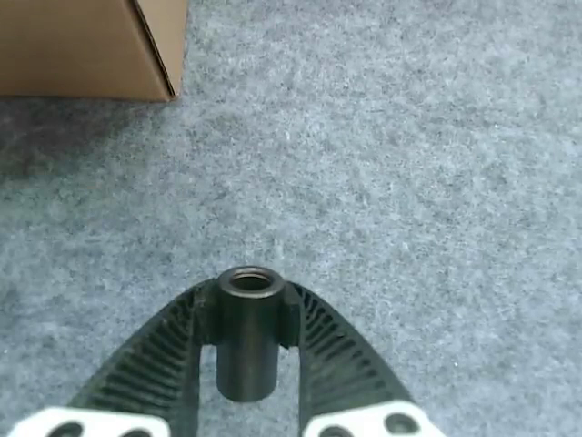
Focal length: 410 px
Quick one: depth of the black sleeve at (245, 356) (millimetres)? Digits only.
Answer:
113
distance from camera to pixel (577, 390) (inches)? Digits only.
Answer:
5.7
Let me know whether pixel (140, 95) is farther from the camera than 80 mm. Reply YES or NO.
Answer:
YES
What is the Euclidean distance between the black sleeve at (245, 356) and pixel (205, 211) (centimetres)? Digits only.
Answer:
6.0
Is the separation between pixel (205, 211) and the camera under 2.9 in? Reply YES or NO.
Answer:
NO
